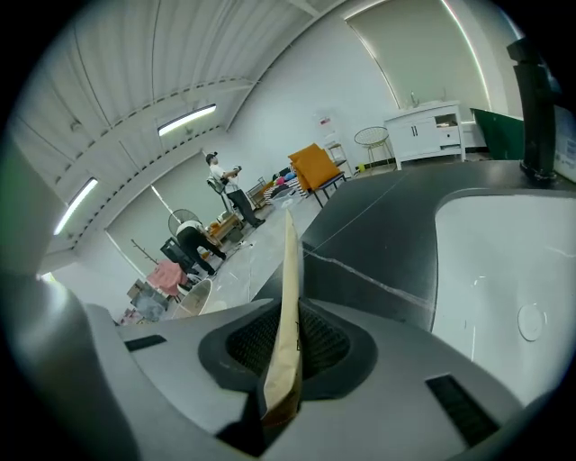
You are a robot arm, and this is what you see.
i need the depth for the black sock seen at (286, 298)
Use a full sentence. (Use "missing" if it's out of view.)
missing
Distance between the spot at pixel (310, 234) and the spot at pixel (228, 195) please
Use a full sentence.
The spot at pixel (228, 195) lies at a distance from the spot at pixel (310, 234) of about 2.81 m.
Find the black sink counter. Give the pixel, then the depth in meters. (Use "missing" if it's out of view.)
(378, 237), 0.15 m
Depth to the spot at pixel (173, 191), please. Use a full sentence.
The estimated depth of the spot at pixel (173, 191) from the camera is 2.93 m.
